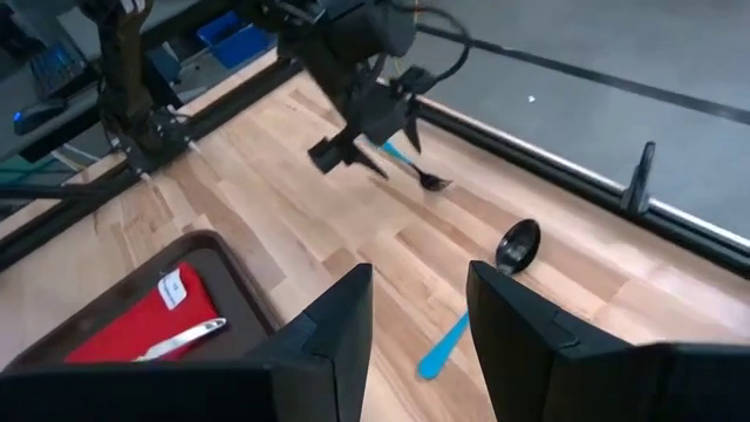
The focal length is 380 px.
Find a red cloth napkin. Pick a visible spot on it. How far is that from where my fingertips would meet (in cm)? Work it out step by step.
Where the fingertips would meet: pixel (419, 277), depth ~ 10.9 cm
Red cloth napkin: pixel (149, 322), depth ~ 49.4 cm
Forward = object depth - fingertip depth = 49.4 - 10.9 = 38.5 cm
Right of the fingertips ~ -31.5 cm
Down from the fingertips ~ 12.5 cm
Total distance = sqrt(forward**2 + right**2 + down**2) = sqrt(38.5**2 + (-31.5)**2 + 12.5**2) = 51.3 cm
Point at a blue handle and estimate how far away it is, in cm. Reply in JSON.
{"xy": [434, 361], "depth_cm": 37.1}
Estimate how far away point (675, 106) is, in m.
1.59
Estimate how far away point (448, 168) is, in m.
0.54
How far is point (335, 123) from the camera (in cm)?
68.4
